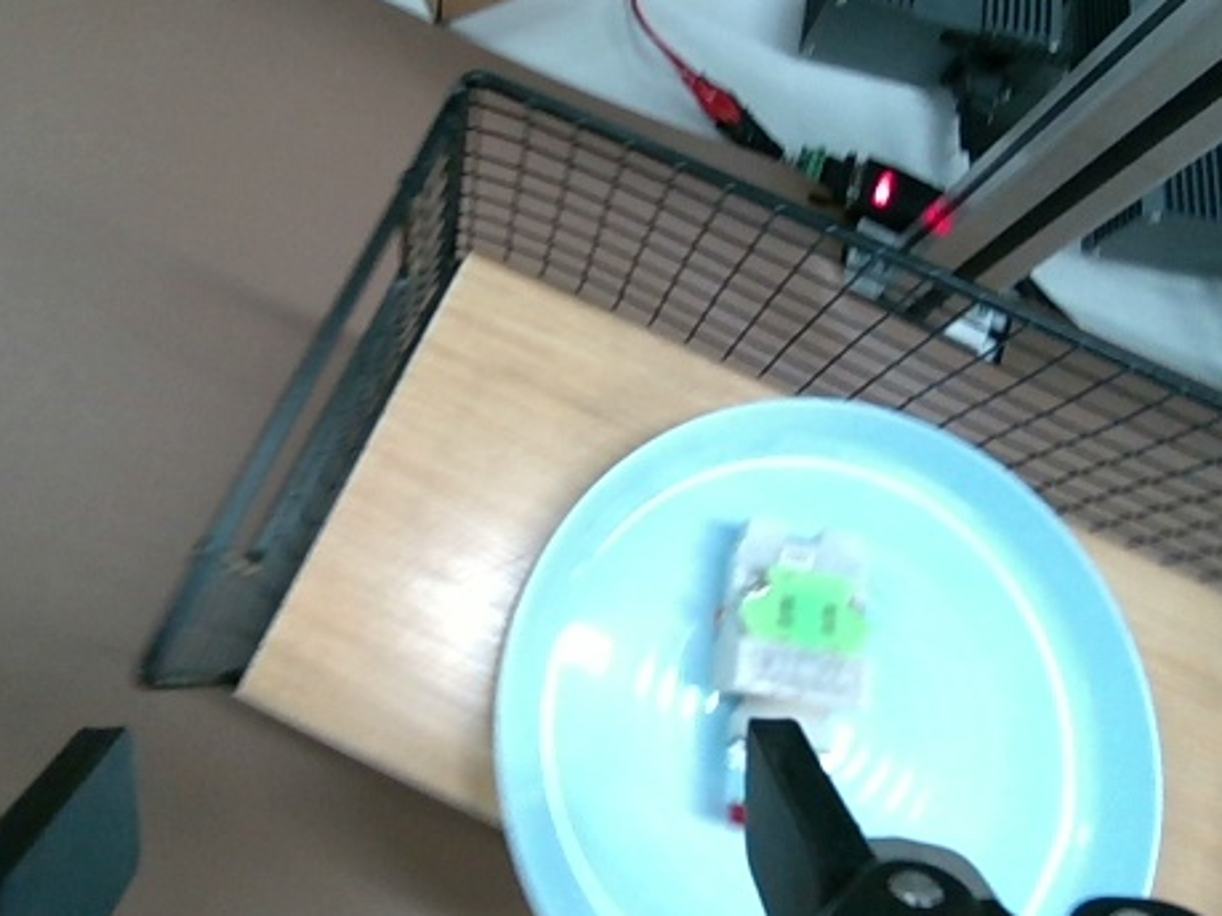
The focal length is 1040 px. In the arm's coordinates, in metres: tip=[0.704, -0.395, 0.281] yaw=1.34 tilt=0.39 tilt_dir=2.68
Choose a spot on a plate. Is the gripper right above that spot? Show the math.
Plate: at (1002, 741)
Spot straight below the gripper: (436, 708)
Gap right in the picture ≈ 0.162 m
Gap up in the picture ≈ -0.012 m
Picture right, in the arm's axes = (cos(yaw), sin(yaw)) = (cos(1.34), sin(1.34)) = (0.229, 0.973)
Picture up, in the arm's axes = (-sin(yaw), cos(yaw)) = (-0.973, 0.229)
Move = gap right × picture right + gap up × picture up = 0.162 × (0.229, 0.973) + (-0.012) × (-0.973, 0.229) = (0.049, 0.155) m
New position = tip + move = (0.704, -0.395) + (0.049, 0.155) = (0.753, -0.240) m
Length of the move = √(0.049² + 0.155²) = 0.163 m
Lined up (within 0.02 m)? 0.163 ≥ 0.02, so no
